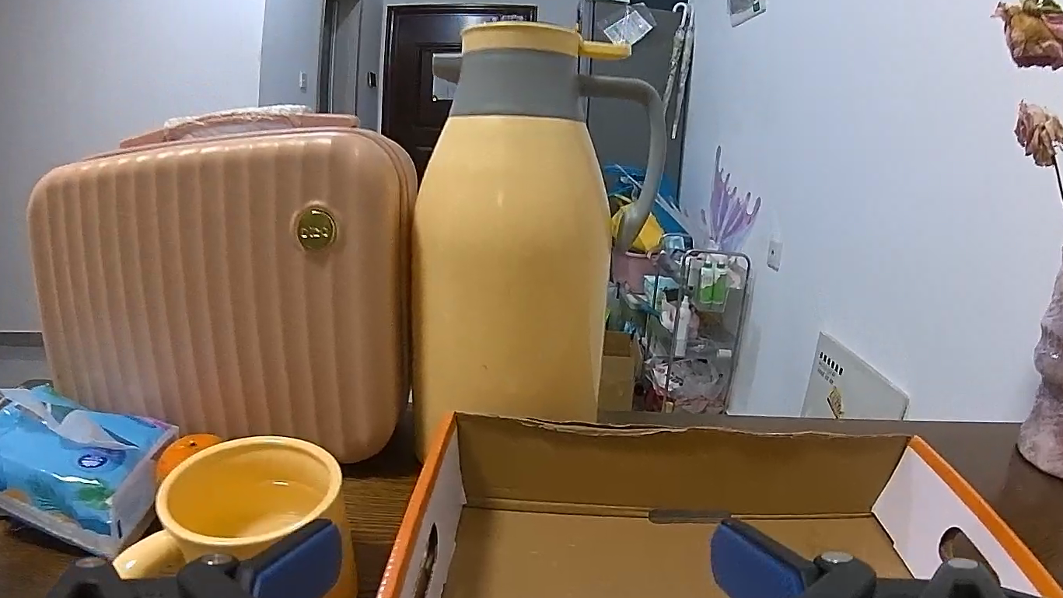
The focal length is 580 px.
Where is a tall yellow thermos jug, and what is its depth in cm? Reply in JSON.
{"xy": [507, 250], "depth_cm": 34.5}
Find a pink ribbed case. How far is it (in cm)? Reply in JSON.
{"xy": [218, 291], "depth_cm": 33.6}
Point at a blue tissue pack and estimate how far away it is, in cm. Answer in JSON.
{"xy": [64, 461], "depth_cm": 26.4}
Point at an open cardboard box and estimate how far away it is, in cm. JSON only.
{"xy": [686, 470], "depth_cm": 36.1}
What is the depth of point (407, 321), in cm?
38.6
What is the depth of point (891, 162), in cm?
104.9
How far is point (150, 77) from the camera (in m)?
2.012
